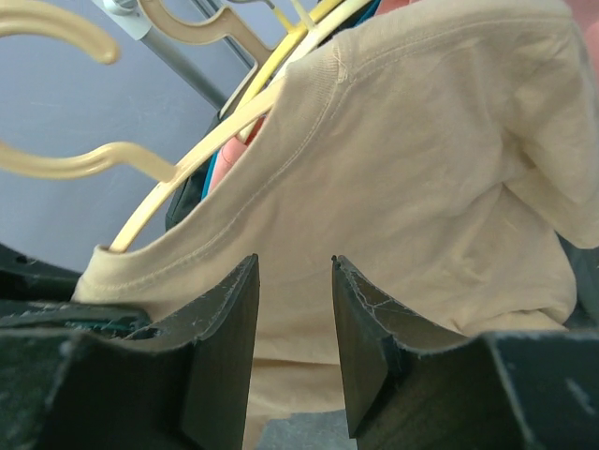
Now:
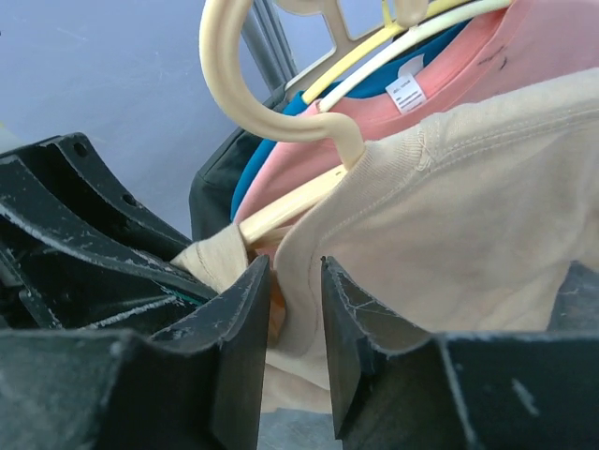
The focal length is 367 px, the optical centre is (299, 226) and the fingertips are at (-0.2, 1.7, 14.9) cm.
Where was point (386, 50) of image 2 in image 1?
[298, 49]
